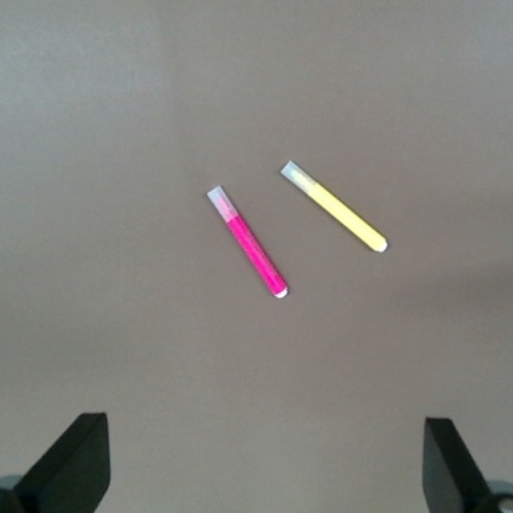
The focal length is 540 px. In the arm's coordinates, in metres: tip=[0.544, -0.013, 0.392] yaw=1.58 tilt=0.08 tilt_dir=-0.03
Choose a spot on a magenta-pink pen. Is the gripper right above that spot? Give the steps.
Magenta-pink pen: pixel (217, 196)
Going straight down, the gripper lands at: (293, 214)
Gap right in the picture ≈ -0.075 m
Gap up in the picture ≈ 0.020 m
Picture right, in the arm's axes = (cos(yaw), sin(yaw)) = (cos(1.58), sin(1.58)) = (-0.009, 1.000)
Picture up, in the arm's axes = (-sin(yaw), cos(yaw)) = (-1.000, -0.009)
Move = gap right * picture right + gap up * picture up = -0.075 * (-0.009, 1.000) + 0.020 * (-1.000, -0.009) = (-0.019, -0.075) m
Goal = tip + move = (0.544, -0.013) + (-0.019, -0.075) = (0.525, -0.088) m
Distance to move = sqrt((-0.019)^2 + (-0.075)^2) = 0.077 m
Lined up (within 0.02 m)? 0.077 >= 0.02, so no
